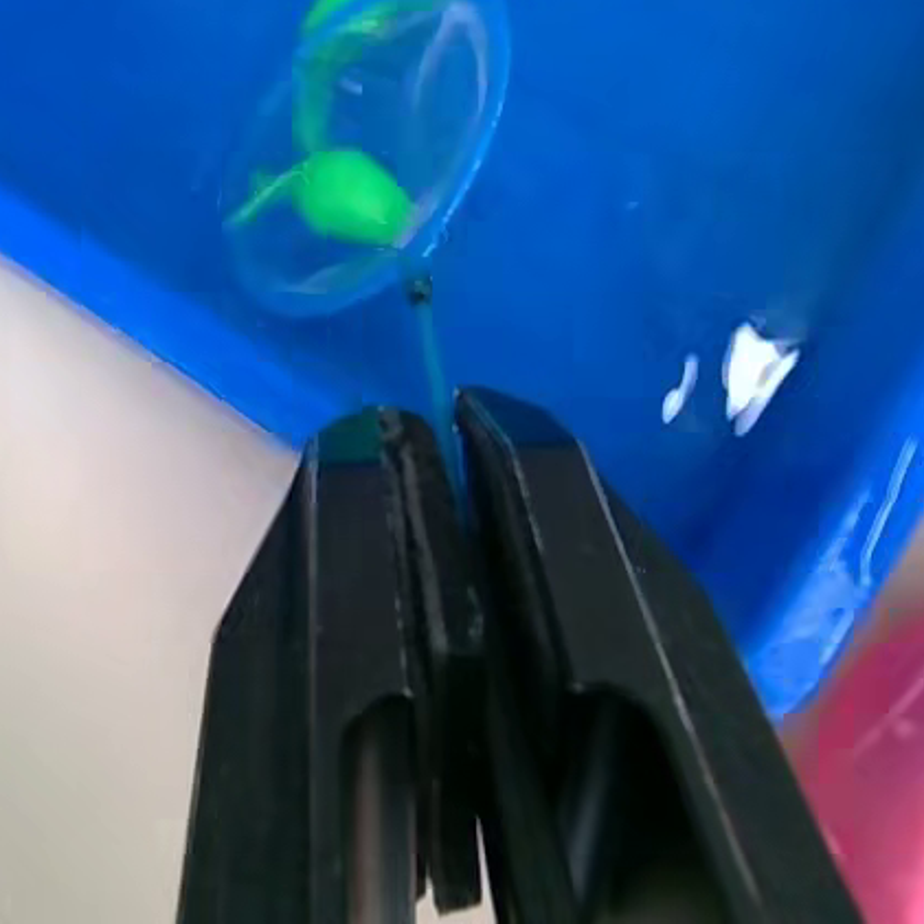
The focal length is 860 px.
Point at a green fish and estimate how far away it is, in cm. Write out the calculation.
Pixel: (345, 194)
Edge pixels: (318, 234), (330, 149)
Size in pixels = sqrt((330 - 318)^2 + (234 - 149)^2) = 86 px
Actual size: about 1.7 cm
Depth = focal length * actual size / size in pixels = 860 * 1.7 / 86 = 17.0 cm
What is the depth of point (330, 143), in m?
0.18
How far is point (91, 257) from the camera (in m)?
0.15
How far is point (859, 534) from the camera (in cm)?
10.6
